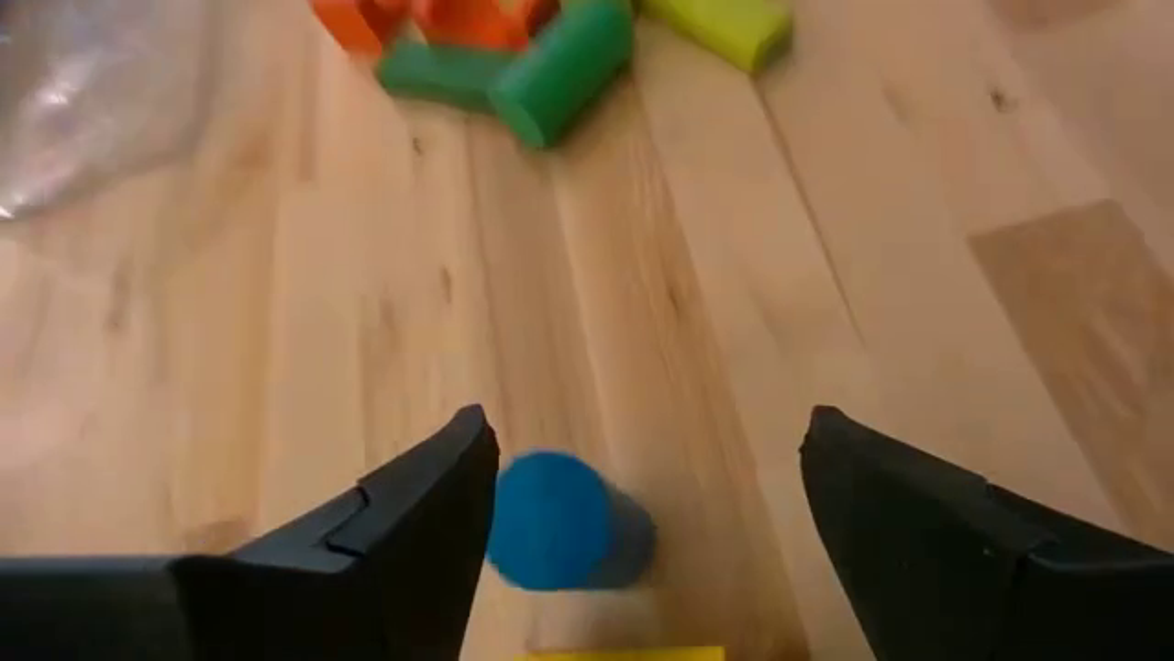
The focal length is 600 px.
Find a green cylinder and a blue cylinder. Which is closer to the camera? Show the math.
Green cylinder: pixel (547, 85), depth ≈ 23.1 cm
Blue cylinder: pixel (573, 535), depth ≈ 13.3 cm
Comparison: 13.3 < 23.1
Closer: blue cylinder
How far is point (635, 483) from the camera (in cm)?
18.9
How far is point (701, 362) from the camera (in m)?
0.20
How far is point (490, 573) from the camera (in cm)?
18.8
